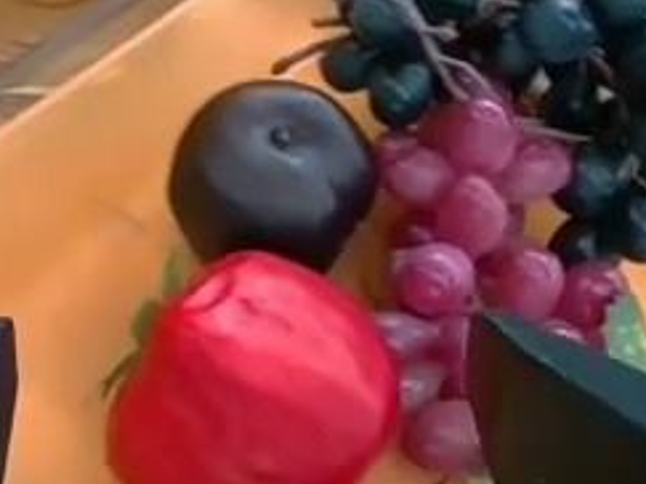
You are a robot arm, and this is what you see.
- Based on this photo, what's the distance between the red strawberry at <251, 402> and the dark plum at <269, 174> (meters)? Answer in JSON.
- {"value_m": 0.063}
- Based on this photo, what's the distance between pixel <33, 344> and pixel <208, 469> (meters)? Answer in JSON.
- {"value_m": 0.075}
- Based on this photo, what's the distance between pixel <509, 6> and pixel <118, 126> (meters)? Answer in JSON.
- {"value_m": 0.113}
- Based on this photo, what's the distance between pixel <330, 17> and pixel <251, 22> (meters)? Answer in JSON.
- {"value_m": 0.032}
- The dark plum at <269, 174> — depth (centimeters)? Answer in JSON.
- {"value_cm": 21.7}
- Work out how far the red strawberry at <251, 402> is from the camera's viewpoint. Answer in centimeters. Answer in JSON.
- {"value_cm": 17.8}
